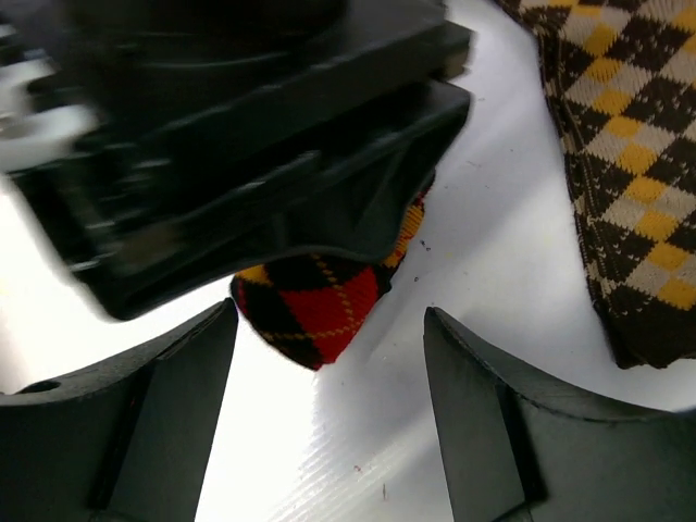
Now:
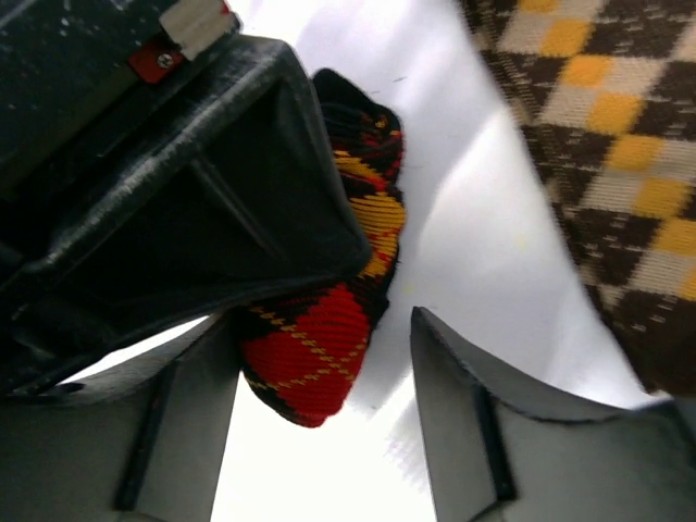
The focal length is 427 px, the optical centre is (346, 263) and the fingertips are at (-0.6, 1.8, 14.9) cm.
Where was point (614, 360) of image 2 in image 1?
[595, 334]
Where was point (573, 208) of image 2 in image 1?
[593, 218]
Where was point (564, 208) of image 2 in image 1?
[587, 217]
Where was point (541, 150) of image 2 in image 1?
[578, 173]
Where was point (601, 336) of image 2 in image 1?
[589, 316]
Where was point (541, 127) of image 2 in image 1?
[582, 155]
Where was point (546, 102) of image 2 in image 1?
[589, 139]
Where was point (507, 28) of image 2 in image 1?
[571, 85]
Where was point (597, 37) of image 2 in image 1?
[634, 107]
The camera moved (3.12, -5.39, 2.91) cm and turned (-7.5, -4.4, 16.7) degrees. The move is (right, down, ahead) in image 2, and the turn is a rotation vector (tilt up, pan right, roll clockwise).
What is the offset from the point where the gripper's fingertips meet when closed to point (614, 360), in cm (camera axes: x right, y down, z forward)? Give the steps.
In image 1: (595, 334)
Lens distortion: small
With the camera's turn undone = (595, 334) rotated by (7.5, 4.4, -16.7) degrees = (643, 198)
Disparity in y = 198 - 360 = -162 px
Pixels from centre = 198 - 263 = -65 px
Depth = (focal length · move down - pixels from centre · move ahead) / disparity = (427 · (-5.39) - (-65) · 2.91) / (-162) = (-2301.53 - (-189.15)) / (-162) = -2112.38 / (-162) = 13.0 cm
Right of the camera = (x - centre x) · depth / focal length = (614 - 346) · 13.0 / 427 = 8.2 cm
Down from the camera = (y - centre y) · depth / focal length = (360 - 263) · 13.0 / 427 = 3.0 cm
Offset = (right, down, depth) - fingertips = (8.2, 3.0, 13.0) - (-0.6, 1.8, 14.9) = (8.8, 1.2, -1.9) cm
Is that point where the fingertips would close? no
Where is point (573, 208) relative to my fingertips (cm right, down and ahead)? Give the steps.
In image 1: (593, 218)
Lens distortion: small
With the camera's turn undone = (593, 218) rotated by (7.5, 4.4, -16.7) degrees = (614, 77)
Disparity in y = 77 - 208 = -131 px
Pixels from centre = 77 - 263 = -186 px
Depth = (focal length · move down - pixels from centre · move ahead) / disparity = (427 · (-5.39) - (-186) · 2.91) / (-131) = (-2301.53 - (-541.26)) / (-131) = -1760.27 / (-131) = 13.4 cm
Right of the camera = (x - centre x) · depth / focal length = (573 - 346) · 13.4 / 427 = 7.1 cm
Down from the camera = (y - centre y) · depth / focal length = (208 - 263) · 13.4 / 427 = -1.7 cm
Offset = (right, down, depth) - fingertips = (7.1, -1.7, 13.4) - (-0.6, 1.8, 14.9) = (7.7, -3.5, -1.5) cm
Is that point where the fingertips would close? no
